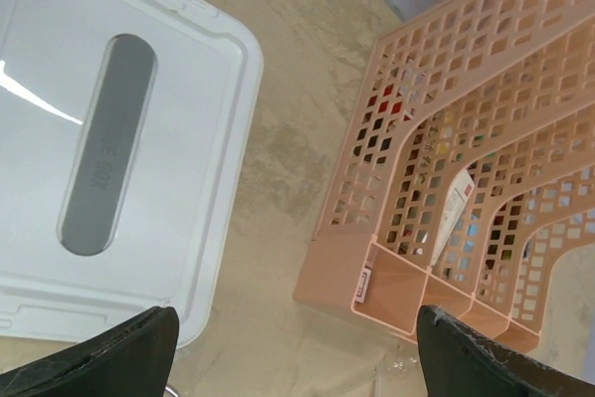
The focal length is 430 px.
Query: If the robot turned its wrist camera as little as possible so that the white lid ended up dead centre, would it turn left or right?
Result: left
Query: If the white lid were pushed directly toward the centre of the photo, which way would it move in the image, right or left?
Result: right
